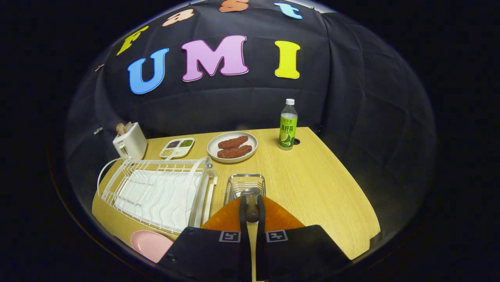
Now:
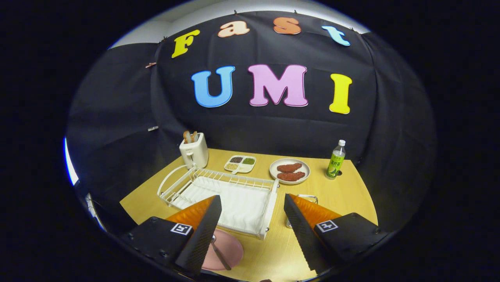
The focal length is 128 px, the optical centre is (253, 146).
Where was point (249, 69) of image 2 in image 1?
[183, 46]
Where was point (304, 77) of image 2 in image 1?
[243, 45]
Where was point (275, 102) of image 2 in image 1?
[211, 73]
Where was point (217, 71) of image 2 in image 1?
[151, 56]
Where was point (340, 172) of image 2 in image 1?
[296, 140]
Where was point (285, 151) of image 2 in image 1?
[229, 126]
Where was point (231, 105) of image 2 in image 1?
[165, 88]
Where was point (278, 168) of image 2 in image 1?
[219, 145]
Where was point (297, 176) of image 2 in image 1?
[242, 150]
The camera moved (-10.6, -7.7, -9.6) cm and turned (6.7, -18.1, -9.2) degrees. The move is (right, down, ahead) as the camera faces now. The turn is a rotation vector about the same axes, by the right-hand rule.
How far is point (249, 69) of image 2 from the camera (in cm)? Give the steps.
Match in image 1: (183, 46)
Lens distortion: too large to triangulate
Depth by eye ≈ 63.3 cm
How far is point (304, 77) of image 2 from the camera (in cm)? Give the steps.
Match in image 1: (243, 45)
Lens distortion: too large to triangulate
Depth by eye ≈ 60.1 cm
